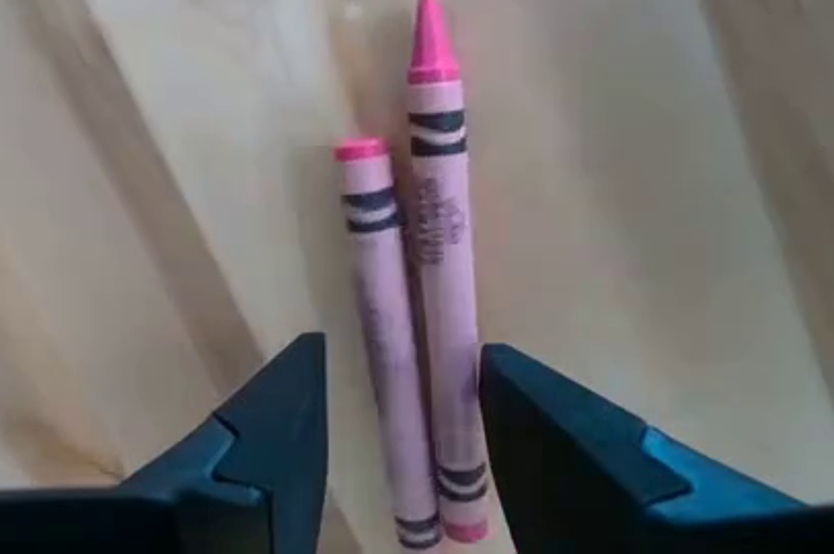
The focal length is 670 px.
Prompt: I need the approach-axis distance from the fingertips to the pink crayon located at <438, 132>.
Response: 0.2 inches

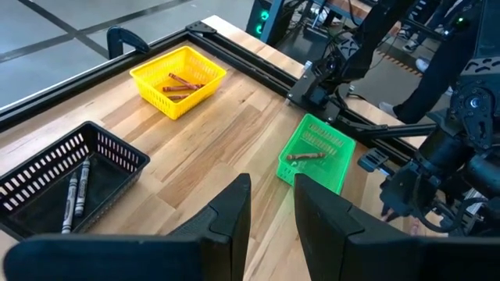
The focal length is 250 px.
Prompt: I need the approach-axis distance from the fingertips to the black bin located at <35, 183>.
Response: 7.3 inches

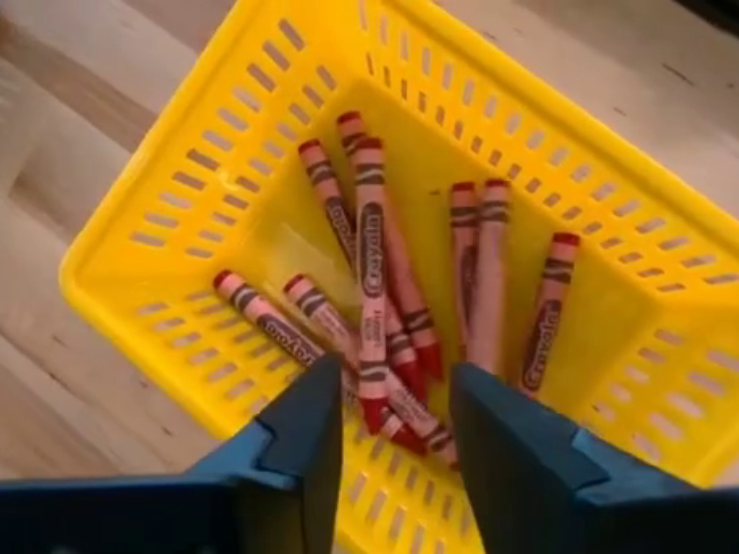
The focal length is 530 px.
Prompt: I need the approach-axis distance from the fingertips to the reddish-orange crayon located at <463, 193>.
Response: 2.8 inches

